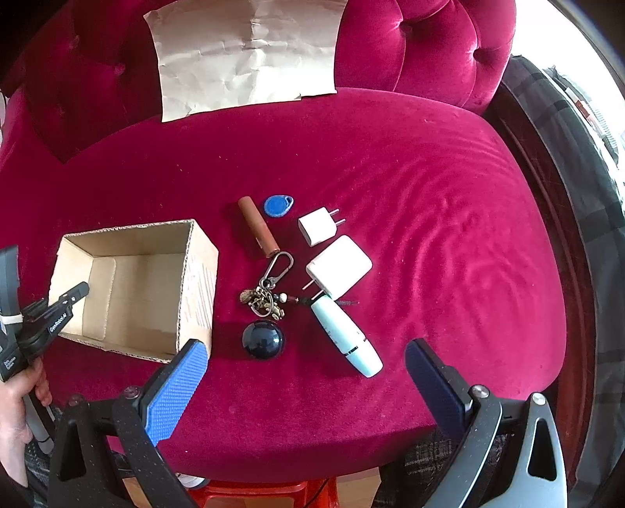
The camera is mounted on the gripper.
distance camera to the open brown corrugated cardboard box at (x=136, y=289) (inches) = 9
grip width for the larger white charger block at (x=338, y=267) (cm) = 5
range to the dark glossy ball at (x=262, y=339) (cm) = 19
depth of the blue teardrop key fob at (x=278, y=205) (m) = 0.26
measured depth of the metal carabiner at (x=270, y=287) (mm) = 236
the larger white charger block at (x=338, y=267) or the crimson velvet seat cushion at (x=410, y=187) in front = larger white charger block
